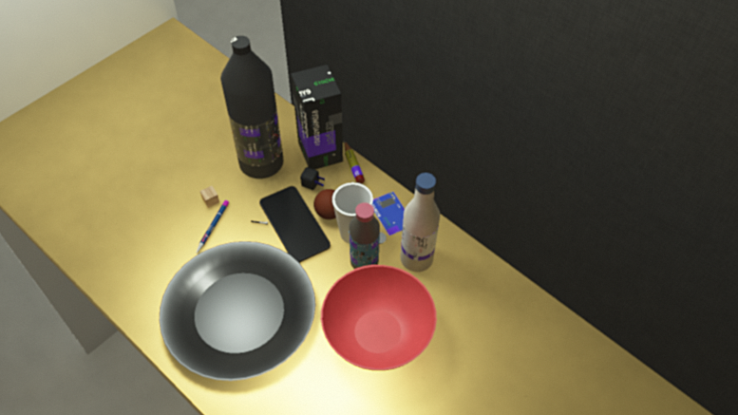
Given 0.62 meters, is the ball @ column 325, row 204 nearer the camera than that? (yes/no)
No

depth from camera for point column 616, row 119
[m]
1.39 meters

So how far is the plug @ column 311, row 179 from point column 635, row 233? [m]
0.69 meters

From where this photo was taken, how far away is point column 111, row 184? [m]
1.43 meters

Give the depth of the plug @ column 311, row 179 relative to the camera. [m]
1.39 meters

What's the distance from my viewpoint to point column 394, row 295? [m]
1.27 meters

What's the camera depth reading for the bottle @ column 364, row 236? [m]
1.23 meters

